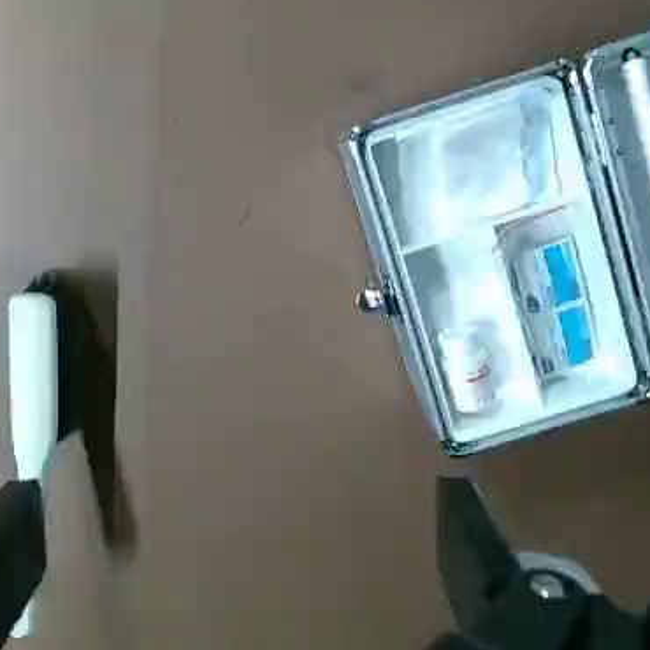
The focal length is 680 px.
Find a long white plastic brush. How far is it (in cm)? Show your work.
Location: (32, 315)
Opposite edges: (9, 388), (57, 387)
Apparent size = sqrt((57 - 9)**2 + (388 - 387)**2) = 48 px
True size ~ 3.8 cm
Distance from the camera = focal length * true size / apparent size = 680 * 3.8 / 48 = 53.8 cm
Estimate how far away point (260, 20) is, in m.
0.564
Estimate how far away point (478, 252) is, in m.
0.493
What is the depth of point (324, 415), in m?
0.608
